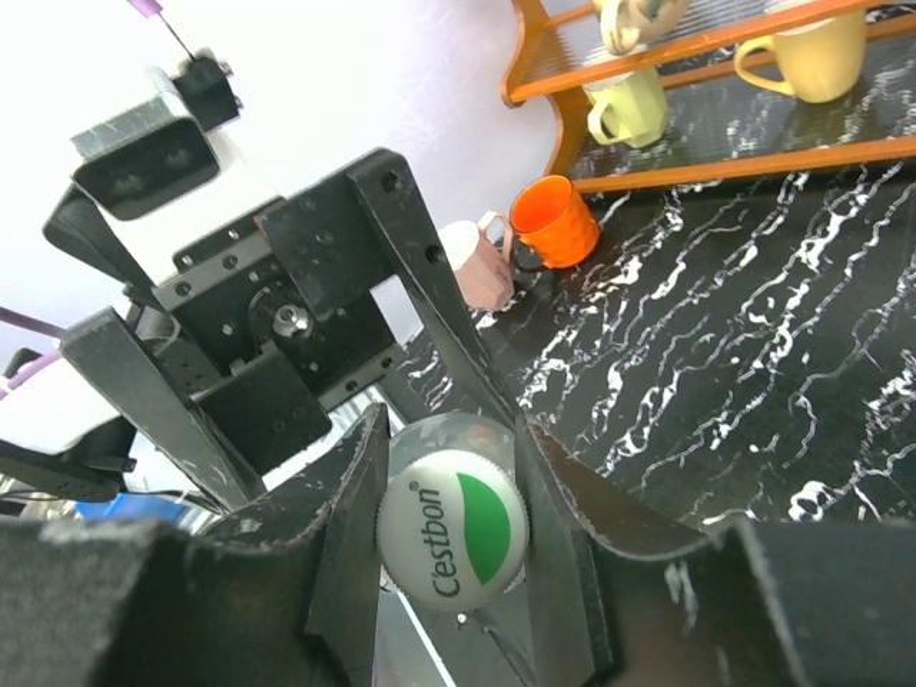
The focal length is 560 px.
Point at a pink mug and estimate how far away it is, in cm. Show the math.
Position in the image: (478, 265)
Opposite edges: (471, 221), (498, 307)
Size in pixels = sqrt((498 - 471)^2 + (307 - 221)^2) = 90 px
Physical size: about 12.0 cm
Distance from the camera = focal length * physical size / size in pixels = 560 * 12.0 / 90 = 74.7 cm
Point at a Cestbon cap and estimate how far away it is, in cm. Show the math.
Position in the image: (452, 521)
Opposite edges: (417, 460), (487, 601)
Size in pixels = sqrt((487 - 417)^2 + (601 - 460)^2) = 157 px
Physical size: about 3.2 cm
Distance from the camera = focal length * physical size / size in pixels = 560 * 3.2 / 157 = 11.4 cm
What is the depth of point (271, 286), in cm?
23.3
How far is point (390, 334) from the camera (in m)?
0.27
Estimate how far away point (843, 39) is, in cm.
53.2
